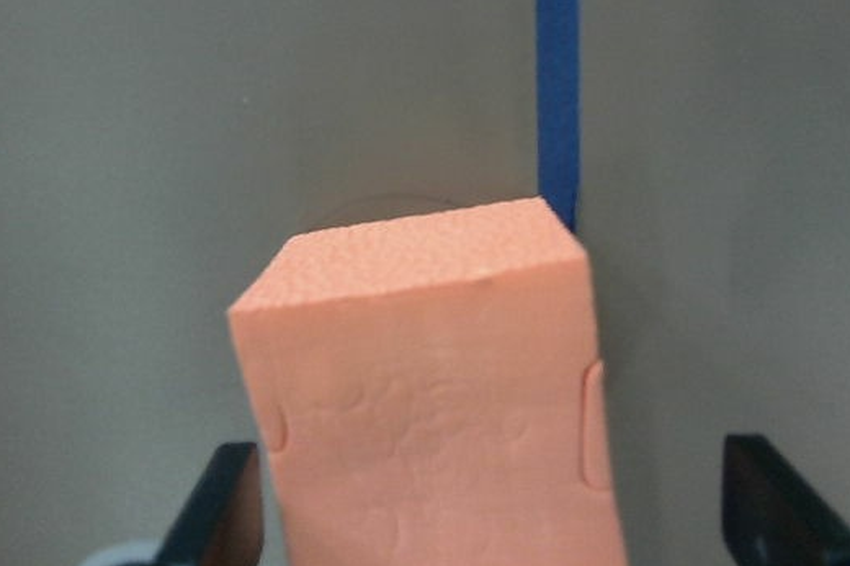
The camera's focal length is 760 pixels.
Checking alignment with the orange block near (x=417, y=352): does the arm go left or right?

left

